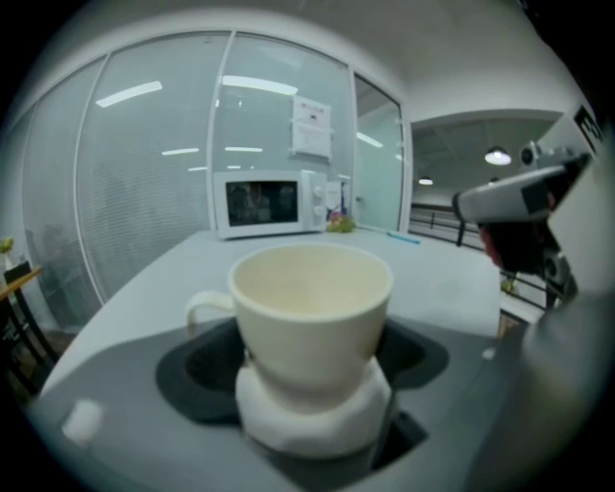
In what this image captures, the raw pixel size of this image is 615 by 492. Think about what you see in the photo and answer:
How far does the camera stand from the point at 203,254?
0.372 metres

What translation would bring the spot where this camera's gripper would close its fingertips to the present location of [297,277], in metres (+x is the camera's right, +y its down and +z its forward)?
(-0.018, -0.025, 0.023)

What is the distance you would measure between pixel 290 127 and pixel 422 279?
1112mm

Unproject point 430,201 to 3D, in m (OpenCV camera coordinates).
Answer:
(4.615, -1.725, 4.371)

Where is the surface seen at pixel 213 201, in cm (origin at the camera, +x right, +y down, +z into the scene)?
(-55.6, -27.0, 74.6)

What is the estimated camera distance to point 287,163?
35.09 inches

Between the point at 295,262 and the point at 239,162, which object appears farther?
the point at 239,162

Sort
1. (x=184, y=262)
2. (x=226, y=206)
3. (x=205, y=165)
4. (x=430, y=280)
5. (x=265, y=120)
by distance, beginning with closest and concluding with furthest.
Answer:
(x=430, y=280) → (x=184, y=262) → (x=226, y=206) → (x=205, y=165) → (x=265, y=120)

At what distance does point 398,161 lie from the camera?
148.8 cm

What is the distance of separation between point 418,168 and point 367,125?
15.130 feet

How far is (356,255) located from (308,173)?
49.9cm

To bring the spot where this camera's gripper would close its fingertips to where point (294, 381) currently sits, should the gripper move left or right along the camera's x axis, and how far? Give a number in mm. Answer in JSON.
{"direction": "left", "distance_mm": 18}

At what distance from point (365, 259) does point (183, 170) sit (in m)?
1.023

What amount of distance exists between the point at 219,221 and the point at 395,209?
1937 mm

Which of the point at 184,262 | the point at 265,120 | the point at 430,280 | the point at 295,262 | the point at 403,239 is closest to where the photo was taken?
the point at 295,262

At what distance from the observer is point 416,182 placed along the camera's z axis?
4.625m

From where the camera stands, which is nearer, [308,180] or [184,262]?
[184,262]

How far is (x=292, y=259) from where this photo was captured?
13.0 centimetres

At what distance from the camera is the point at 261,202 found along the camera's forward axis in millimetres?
507

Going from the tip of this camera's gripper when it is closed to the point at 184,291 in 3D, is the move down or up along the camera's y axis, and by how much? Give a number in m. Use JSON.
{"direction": "down", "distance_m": 0.022}

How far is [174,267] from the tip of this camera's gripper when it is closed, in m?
0.375

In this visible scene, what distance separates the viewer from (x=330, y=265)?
0.429 ft

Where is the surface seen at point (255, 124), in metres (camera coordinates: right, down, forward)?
(-0.335, -0.776, 0.724)

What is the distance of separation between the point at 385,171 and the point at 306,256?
207.8cm

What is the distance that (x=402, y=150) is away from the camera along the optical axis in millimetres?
1416

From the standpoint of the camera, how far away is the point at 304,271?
0.133 m
